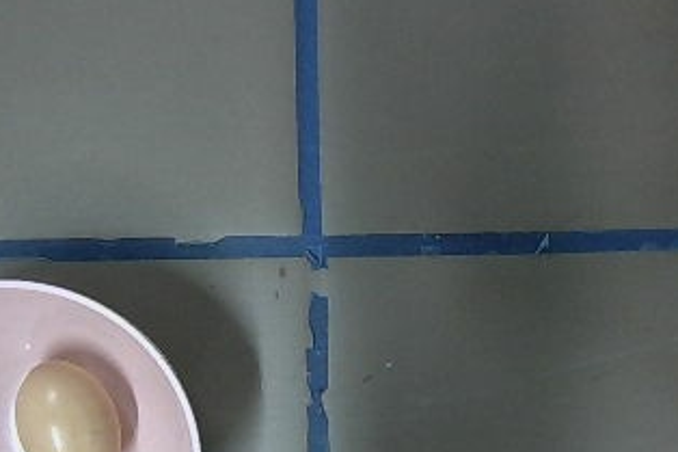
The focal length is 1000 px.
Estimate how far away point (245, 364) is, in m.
0.460
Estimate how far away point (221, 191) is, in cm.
44.9
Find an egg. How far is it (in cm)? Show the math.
Position in the image: (72, 427)
Edge pixels: (16, 426), (121, 426)
Size in pixels = 121 - 16 = 105 px
Physical size ~ 4.5 cm
Depth = focal length * physical size / size in pixels = 1000 * 4.5 / 105 = 42.9 cm
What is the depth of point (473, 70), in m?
0.441
